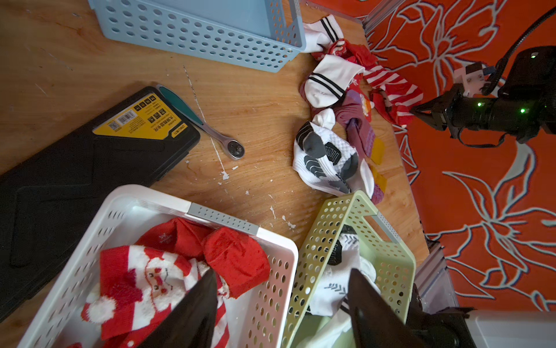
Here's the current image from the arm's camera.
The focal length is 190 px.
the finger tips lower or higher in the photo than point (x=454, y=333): Higher.
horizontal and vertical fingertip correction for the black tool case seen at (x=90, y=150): 0.21 metres to the left; 0.01 metres up.
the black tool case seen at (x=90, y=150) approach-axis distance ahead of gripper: 0.13 metres.
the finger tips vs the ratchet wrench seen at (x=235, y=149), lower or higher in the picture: Lower.
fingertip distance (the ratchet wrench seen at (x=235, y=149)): 0.23 metres.
